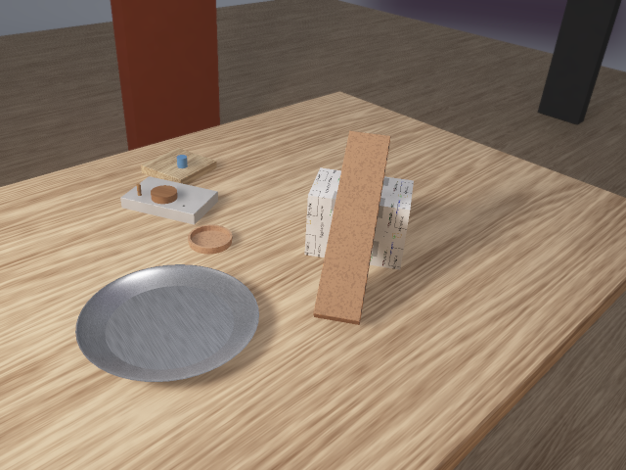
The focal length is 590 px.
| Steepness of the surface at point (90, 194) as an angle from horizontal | 0 deg |
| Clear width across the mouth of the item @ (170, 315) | 16.8 cm |
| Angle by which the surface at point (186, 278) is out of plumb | 69 deg |
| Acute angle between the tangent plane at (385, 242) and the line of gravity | 0 deg |
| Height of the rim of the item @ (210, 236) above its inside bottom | 0.7 cm |
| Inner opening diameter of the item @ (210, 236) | 4.6 cm |
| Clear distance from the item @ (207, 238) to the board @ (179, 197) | 2.0 cm |
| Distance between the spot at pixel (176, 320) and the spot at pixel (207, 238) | 15.1 cm |
